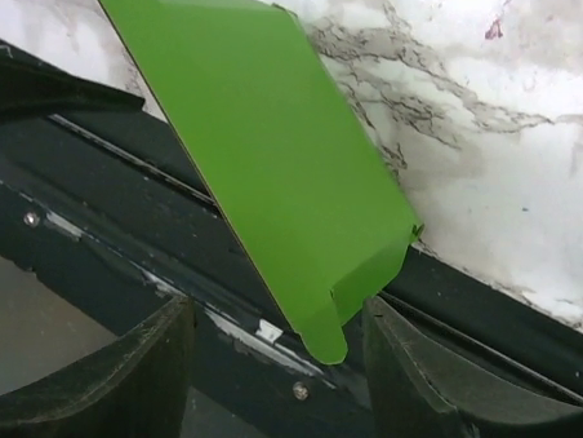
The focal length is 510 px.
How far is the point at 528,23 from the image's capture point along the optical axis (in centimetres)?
22.2

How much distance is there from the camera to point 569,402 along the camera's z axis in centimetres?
24.6

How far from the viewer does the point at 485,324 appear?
0.843 feet

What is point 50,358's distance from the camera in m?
0.409

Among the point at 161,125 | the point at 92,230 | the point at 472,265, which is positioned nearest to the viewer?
the point at 472,265

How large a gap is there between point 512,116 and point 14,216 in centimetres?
35.6

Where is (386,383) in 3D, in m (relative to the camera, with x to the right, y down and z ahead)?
(0.020, 0.035, 0.107)

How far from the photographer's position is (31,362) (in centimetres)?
42.1

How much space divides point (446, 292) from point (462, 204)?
0.155 feet

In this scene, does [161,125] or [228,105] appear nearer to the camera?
[228,105]

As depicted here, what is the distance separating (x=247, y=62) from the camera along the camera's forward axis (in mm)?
202

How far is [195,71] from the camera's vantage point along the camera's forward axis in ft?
0.583

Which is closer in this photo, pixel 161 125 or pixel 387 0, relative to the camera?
pixel 387 0

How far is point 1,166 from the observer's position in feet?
1.273

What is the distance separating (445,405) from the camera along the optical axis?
7.0 cm

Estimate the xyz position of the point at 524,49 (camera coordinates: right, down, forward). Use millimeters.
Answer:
(103, -75, 224)

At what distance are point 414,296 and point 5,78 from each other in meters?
0.210

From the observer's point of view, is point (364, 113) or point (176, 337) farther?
point (364, 113)

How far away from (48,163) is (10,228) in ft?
0.230

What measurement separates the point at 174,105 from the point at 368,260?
0.092 meters

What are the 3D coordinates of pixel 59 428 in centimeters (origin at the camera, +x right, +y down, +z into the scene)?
(-3.0, 2.7, 6.5)

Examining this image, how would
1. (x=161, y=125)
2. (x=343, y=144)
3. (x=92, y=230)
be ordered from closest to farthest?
(x=343, y=144), (x=161, y=125), (x=92, y=230)

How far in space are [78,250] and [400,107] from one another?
251 mm
